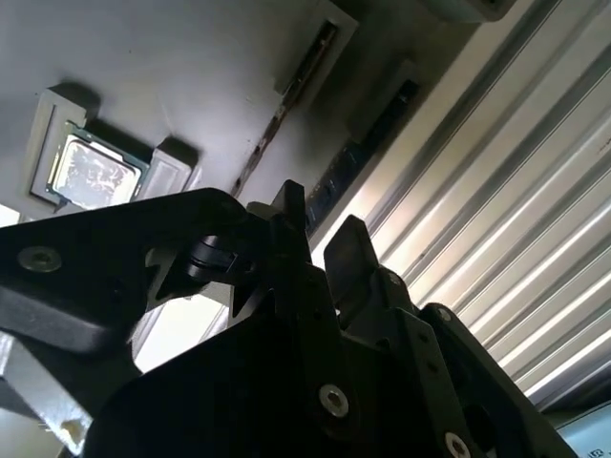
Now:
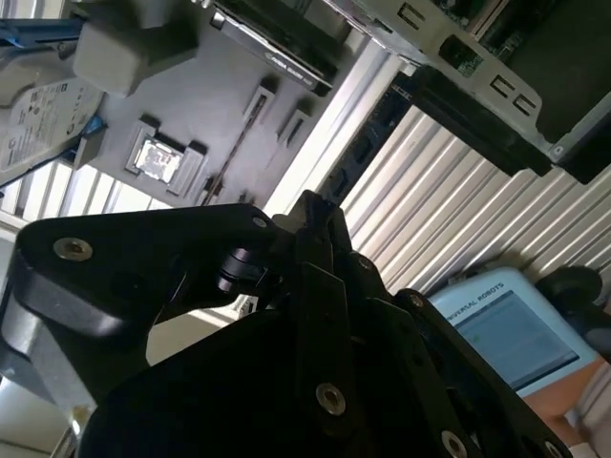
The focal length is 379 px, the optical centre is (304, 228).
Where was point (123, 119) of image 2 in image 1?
[19, 90]
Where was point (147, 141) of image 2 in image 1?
[71, 137]
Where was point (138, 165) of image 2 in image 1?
[57, 187]
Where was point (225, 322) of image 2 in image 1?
hidden
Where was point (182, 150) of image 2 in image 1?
[147, 156]
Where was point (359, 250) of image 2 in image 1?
[467, 332]
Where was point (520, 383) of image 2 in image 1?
out of view
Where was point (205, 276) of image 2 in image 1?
on the gripper
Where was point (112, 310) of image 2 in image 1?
on the gripper
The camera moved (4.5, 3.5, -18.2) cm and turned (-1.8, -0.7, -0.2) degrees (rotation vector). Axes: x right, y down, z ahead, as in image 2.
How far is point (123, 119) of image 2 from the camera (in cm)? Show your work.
Match in image 1: (19, 90)
Lens distortion: small
Corrected for the turn = (19, 90) rotated by (1.8, 0.7, 0.2) degrees = (23, 77)
Shift in x = 23 - 123 = -100 px
Pixels from centre = 23 - 304 = -281 px
Depth = (focal length * move right - pixels from centre * move ahead) / shift = (379 * 4.5 - (-281) * (-18.2)) / (-100) = (1705.5 - 5114.2) / (-100) = -3408.7 / (-100) = 34.1 cm
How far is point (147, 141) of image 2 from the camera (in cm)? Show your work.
Match in image 1: (71, 137)
Lens distortion: small
Corrected for the turn = (71, 137) rotated by (1.8, 0.7, 0.2) degrees = (76, 124)
Shift in x = 76 - 147 = -71 px
Pixels from centre = 76 - 304 = -228 px
Depth = (focal length * move right - pixels from centre * move ahead) / shift = (379 * 4.5 - (-228) * (-18.2)) / (-71) = (1705.5 - 4149.6) / (-71) = -2444.1 / (-71) = 34.4 cm
